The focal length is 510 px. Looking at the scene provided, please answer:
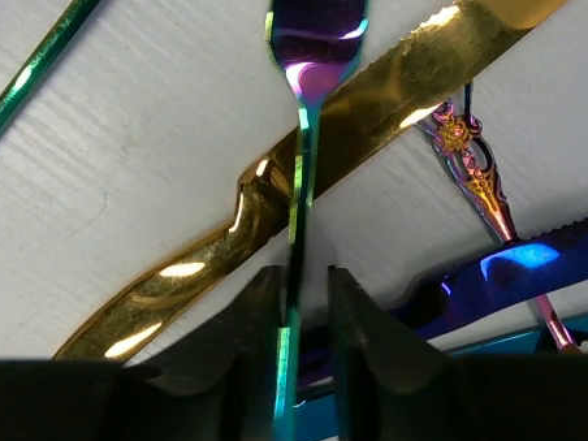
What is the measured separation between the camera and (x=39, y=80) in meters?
0.125

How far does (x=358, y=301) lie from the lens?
11.1 centimetres

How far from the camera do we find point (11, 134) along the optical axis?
5.14 inches

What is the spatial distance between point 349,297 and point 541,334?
0.271 feet

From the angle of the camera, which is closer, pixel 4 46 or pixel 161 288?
pixel 4 46

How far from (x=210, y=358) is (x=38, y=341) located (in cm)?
10.1

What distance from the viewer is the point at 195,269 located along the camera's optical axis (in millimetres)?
146

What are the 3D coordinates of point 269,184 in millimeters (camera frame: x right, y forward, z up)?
(-6, 136, 10)

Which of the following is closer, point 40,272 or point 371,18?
point 371,18

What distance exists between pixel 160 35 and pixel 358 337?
0.276 ft

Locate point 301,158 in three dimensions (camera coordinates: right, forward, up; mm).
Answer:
(2, 131, 16)

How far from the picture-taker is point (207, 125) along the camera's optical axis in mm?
131

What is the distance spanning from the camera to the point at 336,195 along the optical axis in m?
0.140

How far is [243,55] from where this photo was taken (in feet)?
0.408

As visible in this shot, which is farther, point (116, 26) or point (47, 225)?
point (47, 225)

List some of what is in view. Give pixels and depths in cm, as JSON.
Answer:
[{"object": "gold knife", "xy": [437, 52], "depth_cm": 12.2}, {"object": "fork", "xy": [310, 26], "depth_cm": 12.0}]

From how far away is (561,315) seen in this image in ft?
0.523

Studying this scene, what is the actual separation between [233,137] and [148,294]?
0.173 ft
